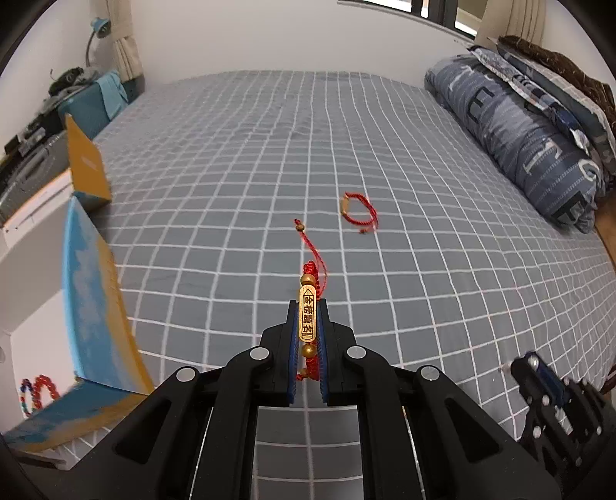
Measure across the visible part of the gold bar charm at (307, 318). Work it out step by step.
True size ~ 3.0 cm
Edges: (307, 284), (307, 342)
Size in the image = 342 - 284 = 58 px
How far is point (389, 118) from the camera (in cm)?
64.9
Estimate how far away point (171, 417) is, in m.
0.044
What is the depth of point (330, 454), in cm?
15.1
